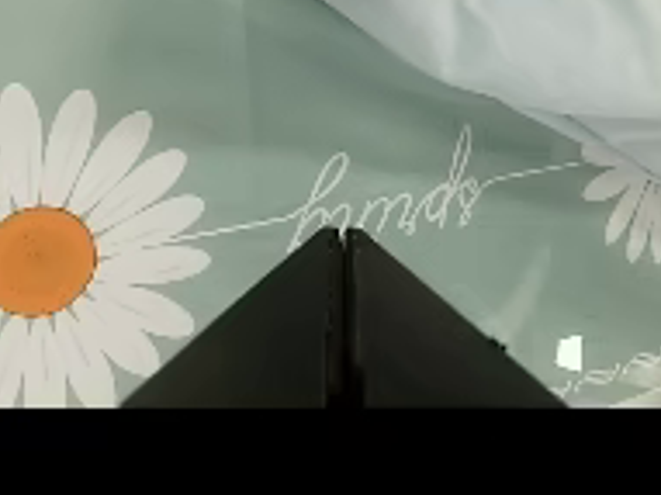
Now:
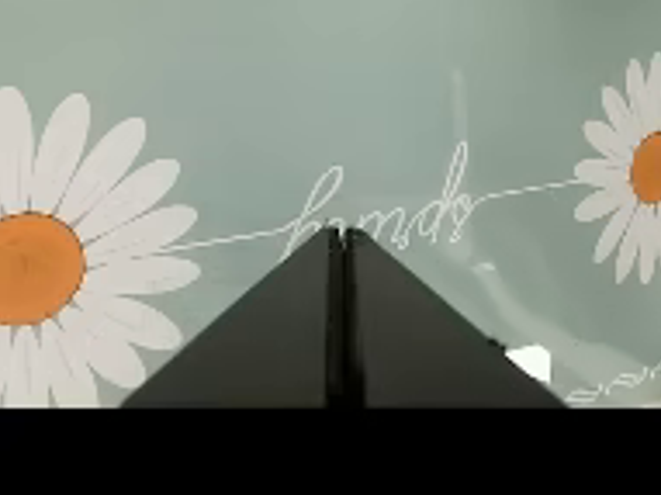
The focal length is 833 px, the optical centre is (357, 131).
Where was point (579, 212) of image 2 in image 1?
[589, 192]
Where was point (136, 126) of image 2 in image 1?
[143, 119]
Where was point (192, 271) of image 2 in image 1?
[202, 260]
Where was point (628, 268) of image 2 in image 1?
[641, 247]
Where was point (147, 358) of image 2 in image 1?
[160, 345]
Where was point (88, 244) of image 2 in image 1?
[99, 234]
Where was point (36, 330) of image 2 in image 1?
[51, 320]
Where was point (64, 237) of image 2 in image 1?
[75, 229]
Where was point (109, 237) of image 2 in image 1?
[119, 227]
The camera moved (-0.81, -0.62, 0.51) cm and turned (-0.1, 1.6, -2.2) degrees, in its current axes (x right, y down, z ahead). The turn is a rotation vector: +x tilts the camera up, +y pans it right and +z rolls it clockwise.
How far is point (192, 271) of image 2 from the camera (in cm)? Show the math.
In image 1: (202, 260)
Lens distortion: small
Corrected for the turn = (202, 260) rotated by (0.1, -1.6, 2.2) degrees = (173, 253)
Disparity in x = 173 - 192 = -19 px
Pixels from centre = 173 - 357 = -184 px
Depth = (focal length × move right - pixels from centre × move ahead) / disparity = (833 × (-0.81) - (-184) × 0.51) / (-19) = (-674.73 - (-93.84)) / (-19) = -580.89 / (-19) = 30.6 cm
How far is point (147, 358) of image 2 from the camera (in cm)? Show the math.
In image 1: (160, 345)
Lens distortion: small
Corrected for the turn = (160, 345) rotated by (0.1, -1.6, 2.2) degrees = (127, 337)
Disparity in y = 337 - 358 = -21 px
Pixels from centre = 337 - 131 = 206 px
Depth = (focal length × move down - pixels from centre × move ahead) / disparity = (833 × (-0.62) - 206 × 0.51) / (-21) = (-516.46 - 105.06) / (-21) = -621.52 / (-21) = 29.6 cm
